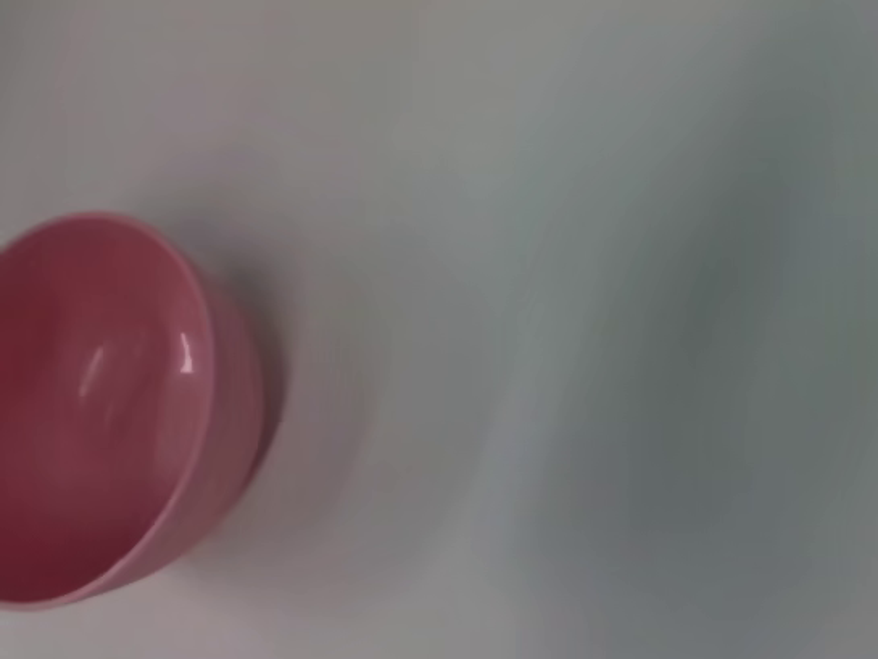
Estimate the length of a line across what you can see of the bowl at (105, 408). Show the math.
Actual span ≈ 12.5 cm
Edge pixels: (134, 221), (134, 580)
Span in the image = 580 - 221 = 359 px
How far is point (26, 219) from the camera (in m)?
0.488
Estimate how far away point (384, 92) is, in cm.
43.9
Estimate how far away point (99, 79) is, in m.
0.497
